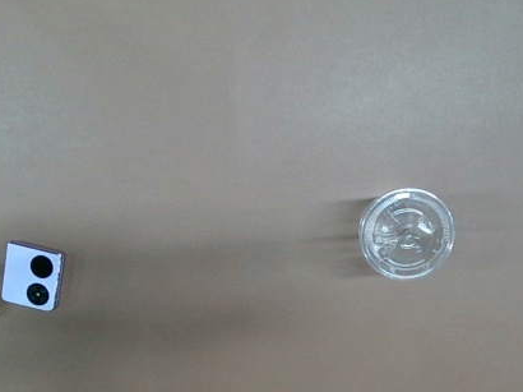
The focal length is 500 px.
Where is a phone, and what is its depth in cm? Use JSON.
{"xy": [32, 275], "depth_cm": 66.5}
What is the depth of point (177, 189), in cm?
65.1
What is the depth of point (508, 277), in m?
0.66
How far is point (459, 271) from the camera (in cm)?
66.1
